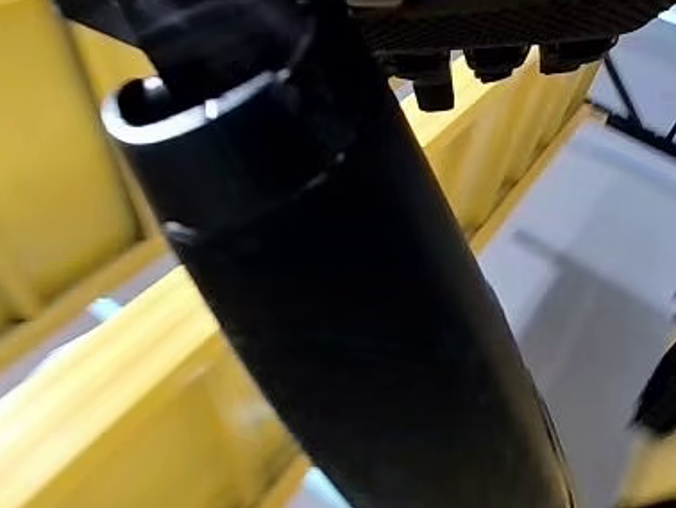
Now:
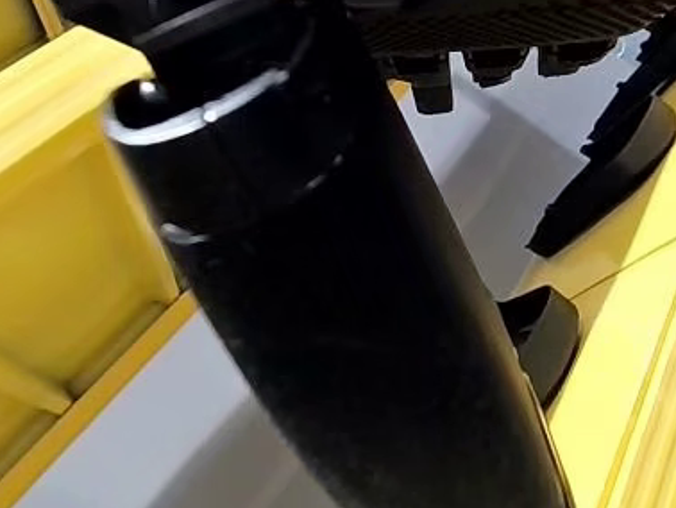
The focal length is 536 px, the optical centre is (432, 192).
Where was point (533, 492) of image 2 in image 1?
on the gripper
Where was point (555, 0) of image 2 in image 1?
on the gripper
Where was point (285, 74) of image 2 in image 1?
on the gripper
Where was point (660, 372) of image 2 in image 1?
out of view
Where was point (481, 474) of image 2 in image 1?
on the gripper
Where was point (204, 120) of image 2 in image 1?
on the gripper
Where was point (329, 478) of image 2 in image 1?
on the gripper
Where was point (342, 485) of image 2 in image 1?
on the gripper
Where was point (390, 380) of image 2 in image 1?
on the gripper
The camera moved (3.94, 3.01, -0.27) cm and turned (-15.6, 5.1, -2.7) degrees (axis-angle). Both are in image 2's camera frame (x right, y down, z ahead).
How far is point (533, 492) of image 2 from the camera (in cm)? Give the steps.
Same point in image 1: it moves with the camera, so can't triangulate
Estimated depth ~ 7.7 cm
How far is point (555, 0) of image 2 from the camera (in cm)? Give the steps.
Same point in image 1: it moves with the camera, so can't triangulate
Estimated depth ~ 6.4 cm
